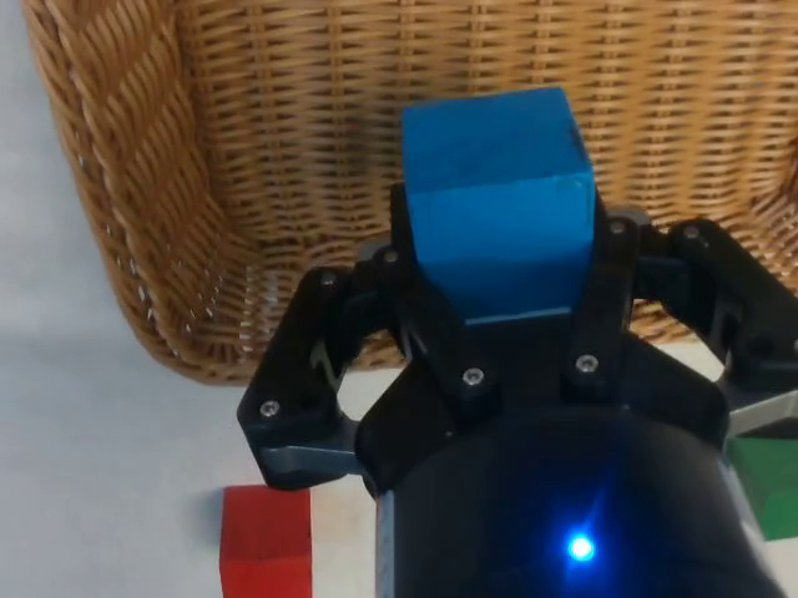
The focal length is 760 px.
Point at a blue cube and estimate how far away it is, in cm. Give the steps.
Pixel: (500, 186)
Edge pixels: (410, 218), (593, 194)
Apparent span = sqrt((593 - 410)^2 + (218 - 194)^2) = 185 px
True span ≈ 4.0 cm
Depth = focal length * true span / apparent span = 760 * 4.0 / 185 = 16.4 cm
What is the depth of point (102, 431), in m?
0.399
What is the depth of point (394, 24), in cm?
26.7
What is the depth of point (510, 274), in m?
0.174
